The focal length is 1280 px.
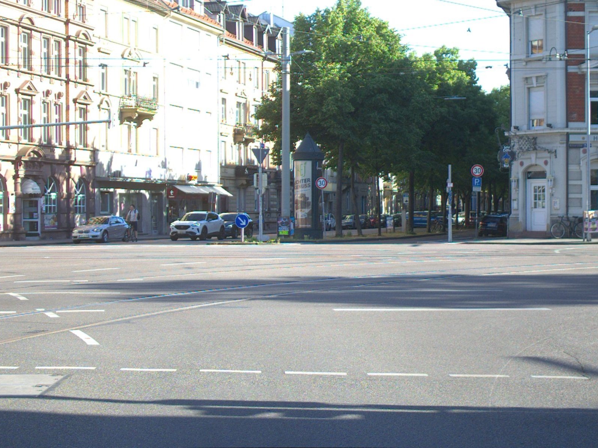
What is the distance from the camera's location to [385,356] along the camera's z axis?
1225cm

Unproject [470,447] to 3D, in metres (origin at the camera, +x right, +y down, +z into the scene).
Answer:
(1.07, 1.38, 7.98)

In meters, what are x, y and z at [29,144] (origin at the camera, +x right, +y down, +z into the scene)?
(-14.32, -4.21, 67.79)

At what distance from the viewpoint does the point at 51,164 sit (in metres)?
69.6

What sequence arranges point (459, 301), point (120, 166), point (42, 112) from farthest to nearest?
point (120, 166) > point (42, 112) > point (459, 301)

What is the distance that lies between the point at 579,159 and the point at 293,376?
48.6 metres

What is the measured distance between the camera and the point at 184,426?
27.4 ft

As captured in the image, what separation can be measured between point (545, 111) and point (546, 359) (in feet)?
158

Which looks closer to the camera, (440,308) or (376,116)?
(440,308)

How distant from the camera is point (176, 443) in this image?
7.80m

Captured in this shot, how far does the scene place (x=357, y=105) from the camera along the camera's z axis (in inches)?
2633

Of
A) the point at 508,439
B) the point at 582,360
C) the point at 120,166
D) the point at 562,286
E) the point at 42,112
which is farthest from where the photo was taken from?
the point at 120,166

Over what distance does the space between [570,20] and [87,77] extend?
29.5 meters

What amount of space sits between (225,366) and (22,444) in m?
3.64

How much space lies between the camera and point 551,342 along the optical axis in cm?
1355

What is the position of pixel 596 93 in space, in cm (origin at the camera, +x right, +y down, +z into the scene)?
(1335, -581, 5761)

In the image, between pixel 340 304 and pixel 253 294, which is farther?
pixel 253 294

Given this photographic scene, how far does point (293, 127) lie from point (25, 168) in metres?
15.3

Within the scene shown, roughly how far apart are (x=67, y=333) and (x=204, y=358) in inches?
104

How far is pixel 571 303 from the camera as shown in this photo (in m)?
18.4

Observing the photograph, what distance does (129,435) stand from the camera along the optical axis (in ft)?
26.5

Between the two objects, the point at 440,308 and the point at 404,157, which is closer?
the point at 440,308

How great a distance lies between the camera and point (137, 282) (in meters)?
22.2
